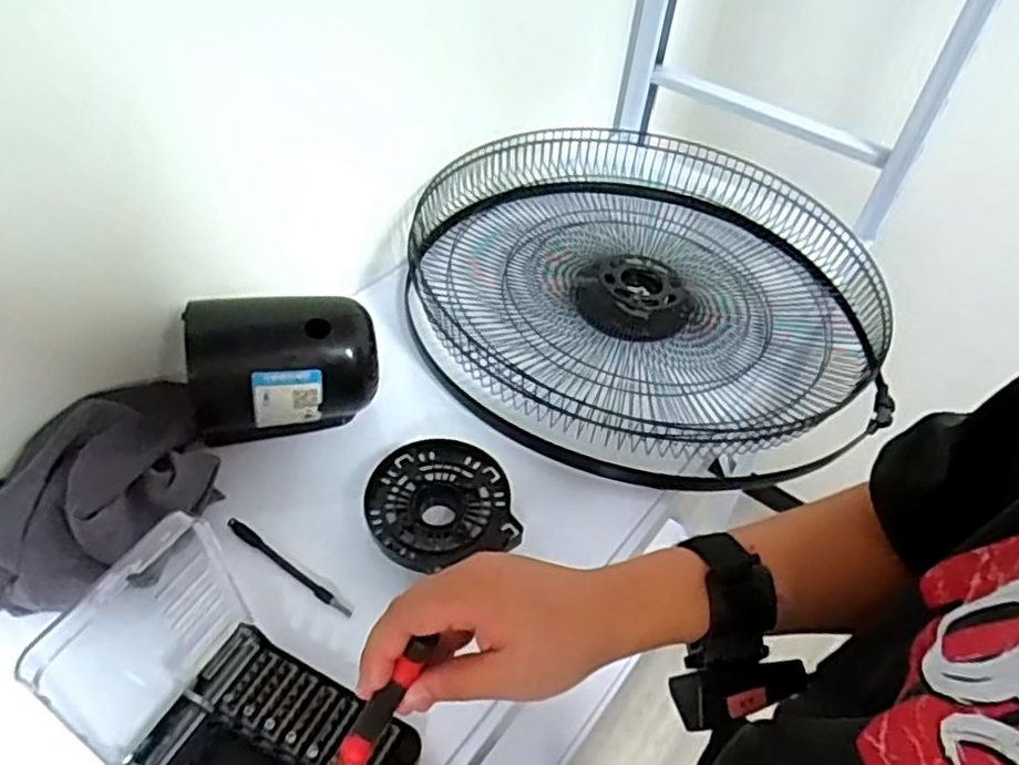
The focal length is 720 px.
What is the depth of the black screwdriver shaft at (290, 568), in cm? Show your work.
Edge pixels: (228, 520), (350, 616)
True size ≈ 11.8 cm
Size in the image = √((350 − 228)² + (616 − 520)²) = 155 px
Depth = focal length × true size ÷ size in the image = 720 × 11.8 ÷ 155 = 54.8 cm
